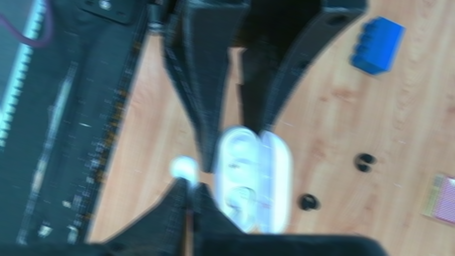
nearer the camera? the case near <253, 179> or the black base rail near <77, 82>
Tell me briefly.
The case, I think.
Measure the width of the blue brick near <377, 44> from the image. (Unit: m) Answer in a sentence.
That'd be about 0.050 m.
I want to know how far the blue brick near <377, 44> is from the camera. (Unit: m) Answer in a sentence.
That's 0.428 m.
